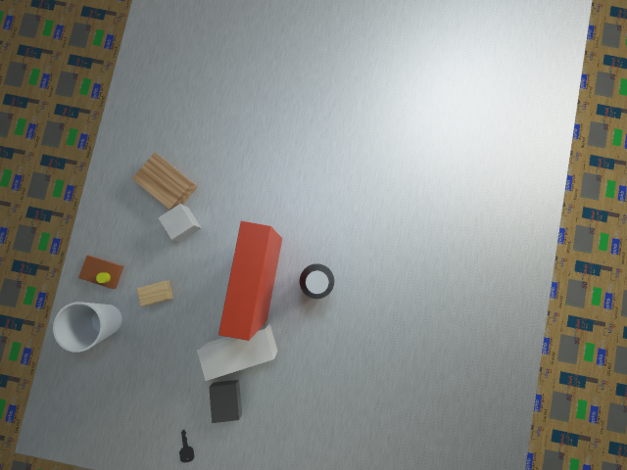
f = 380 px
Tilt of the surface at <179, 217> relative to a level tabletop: 0 degrees
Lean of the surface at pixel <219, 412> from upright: 90 degrees
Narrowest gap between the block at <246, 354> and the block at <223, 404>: 1.9 cm
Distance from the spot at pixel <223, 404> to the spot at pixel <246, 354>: 10.2 cm
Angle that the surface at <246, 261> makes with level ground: 0 degrees
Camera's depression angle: 85 degrees
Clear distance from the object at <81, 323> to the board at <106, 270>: 2.7 cm
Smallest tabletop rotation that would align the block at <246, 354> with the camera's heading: 74 degrees
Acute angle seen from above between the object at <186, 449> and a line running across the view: 81 degrees
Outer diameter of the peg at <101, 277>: 1.7 cm
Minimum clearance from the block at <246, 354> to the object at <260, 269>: 0.5 cm
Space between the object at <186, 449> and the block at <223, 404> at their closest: 5.4 cm
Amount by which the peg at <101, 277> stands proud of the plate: 1.2 cm
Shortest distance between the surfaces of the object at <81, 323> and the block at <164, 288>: 4.0 cm
